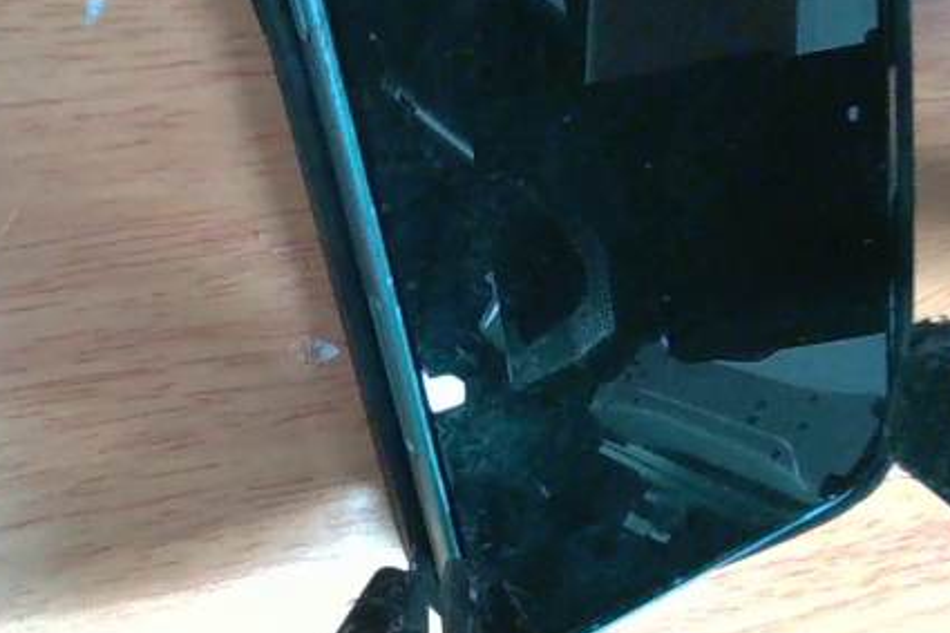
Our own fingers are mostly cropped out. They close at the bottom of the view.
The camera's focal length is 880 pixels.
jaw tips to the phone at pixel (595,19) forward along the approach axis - 2.8 cm
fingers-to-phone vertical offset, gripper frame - up by 5.8 cm
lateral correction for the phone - right
